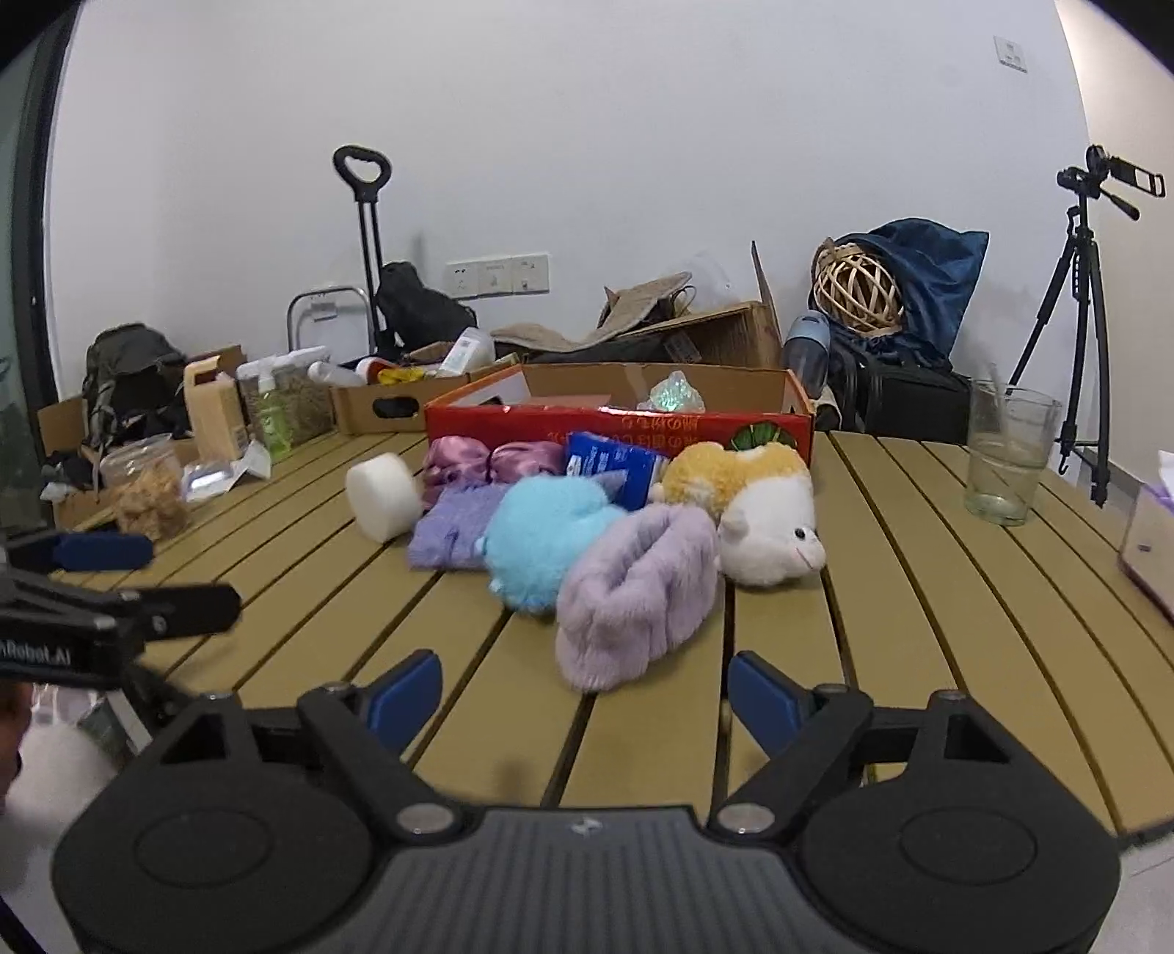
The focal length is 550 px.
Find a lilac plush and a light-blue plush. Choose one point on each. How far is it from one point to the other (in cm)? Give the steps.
Lilac plush: pixel (642, 588), depth ≈ 22.4 cm
Light-blue plush: pixel (544, 525), depth ≈ 29.2 cm
Gap in the image plane ≈ 5.3 cm
Depth gap = 29.2 - 22.4 = 6.8 cm
Straight-line distance = √(gap in the image plane² + depth gap²) = √(5.3² + 6.8²) = 8.6 cm
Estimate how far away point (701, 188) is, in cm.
97.2
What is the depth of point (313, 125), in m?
1.022
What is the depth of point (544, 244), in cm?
109.8
